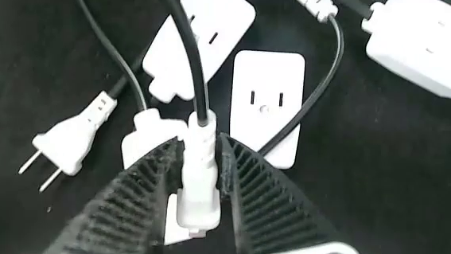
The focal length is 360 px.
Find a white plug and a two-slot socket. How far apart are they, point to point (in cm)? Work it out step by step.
White plug: pixel (66, 144), depth ≈ 16.5 cm
Two-slot socket: pixel (213, 39), depth ≈ 15.0 cm
Gap in the image plane ≈ 8.1 cm
Depth gap = 16.5 - 15.0 = 1.5 cm
Distance = √(gap in the image plane² + depth gap²) = √(8.1² + 1.5²) = 8.2 cm
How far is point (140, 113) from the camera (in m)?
0.163
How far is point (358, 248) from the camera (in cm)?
16.8
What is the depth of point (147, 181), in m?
0.107
